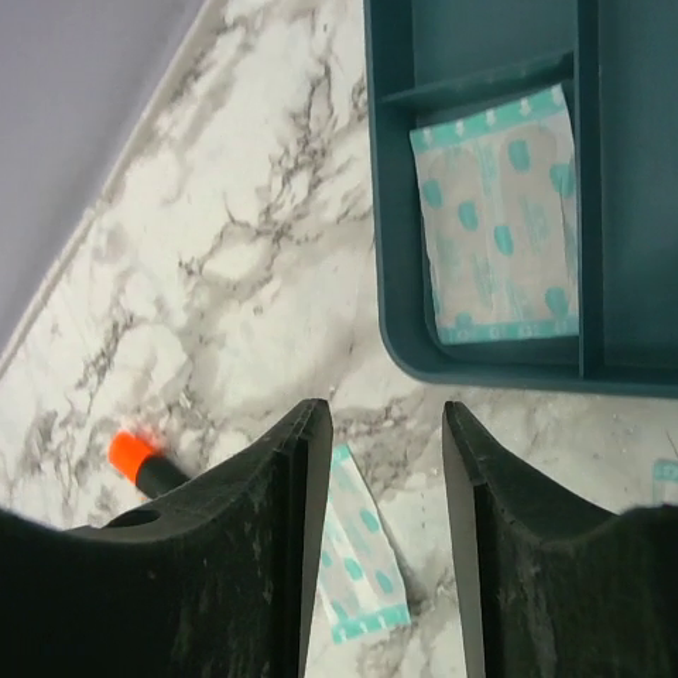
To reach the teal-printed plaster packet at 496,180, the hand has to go right.
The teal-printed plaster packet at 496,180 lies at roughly 8.4 in from the camera.
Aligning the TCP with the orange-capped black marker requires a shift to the left.
